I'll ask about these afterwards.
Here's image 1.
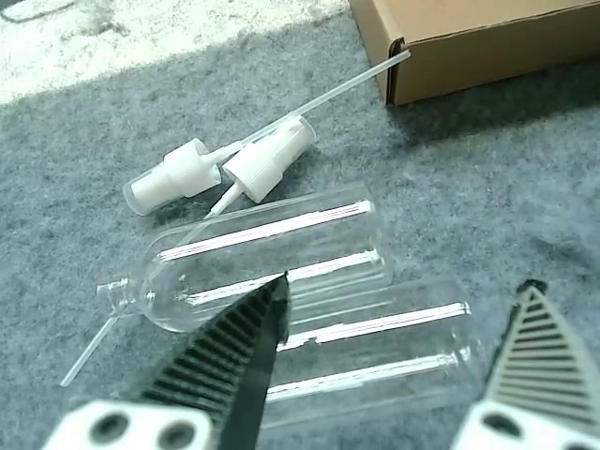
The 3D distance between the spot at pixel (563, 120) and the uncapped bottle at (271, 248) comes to 14.2 cm.
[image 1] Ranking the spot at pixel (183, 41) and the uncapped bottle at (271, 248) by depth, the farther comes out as the spot at pixel (183, 41).
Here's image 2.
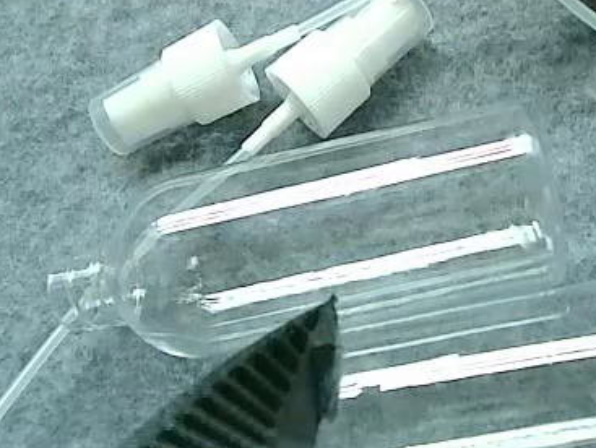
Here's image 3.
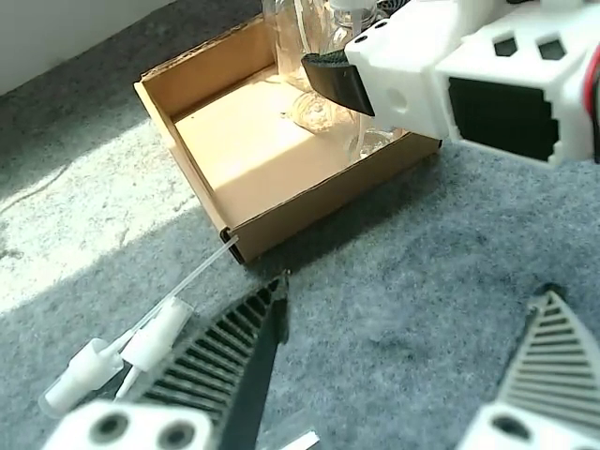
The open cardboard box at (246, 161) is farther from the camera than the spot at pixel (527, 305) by 7.8 cm.
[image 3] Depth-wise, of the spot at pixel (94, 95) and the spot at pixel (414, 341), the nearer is the spot at pixel (414, 341).
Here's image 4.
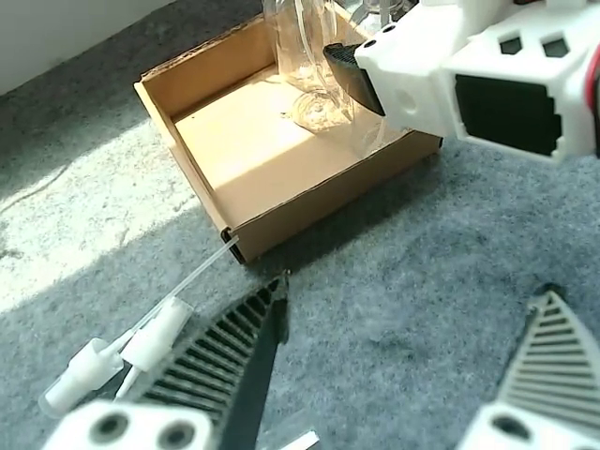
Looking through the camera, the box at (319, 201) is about 24.4 cm away.
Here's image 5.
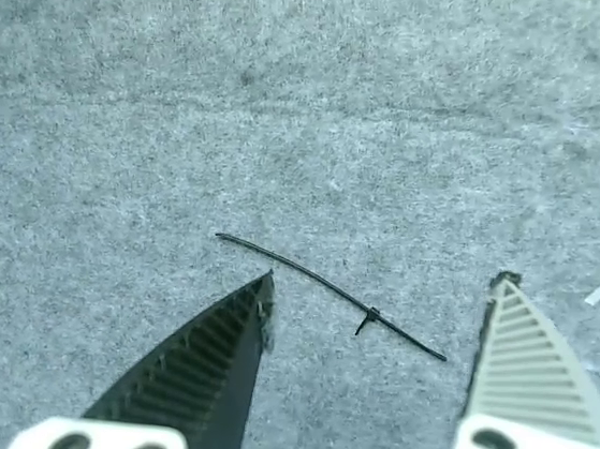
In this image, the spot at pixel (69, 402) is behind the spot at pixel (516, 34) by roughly 7.8 cm.
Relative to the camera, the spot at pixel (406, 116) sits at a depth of 18.8 cm.
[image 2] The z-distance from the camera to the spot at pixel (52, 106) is 21.7 cm.
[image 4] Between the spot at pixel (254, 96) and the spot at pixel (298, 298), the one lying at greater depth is the spot at pixel (254, 96).
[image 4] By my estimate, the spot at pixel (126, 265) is 27.3 cm from the camera.
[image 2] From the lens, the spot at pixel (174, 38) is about 21.4 cm away.
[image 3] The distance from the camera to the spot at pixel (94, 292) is 26.7 cm.
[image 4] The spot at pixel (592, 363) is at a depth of 8.5 cm.
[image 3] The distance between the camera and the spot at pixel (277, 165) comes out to 29.2 cm.
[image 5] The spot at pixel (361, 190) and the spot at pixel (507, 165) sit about 5.5 cm from each other.
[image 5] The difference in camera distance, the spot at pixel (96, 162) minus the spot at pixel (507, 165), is 3.6 cm.
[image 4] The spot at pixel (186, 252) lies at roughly 27.1 cm from the camera.
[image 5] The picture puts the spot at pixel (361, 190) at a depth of 19.7 cm.
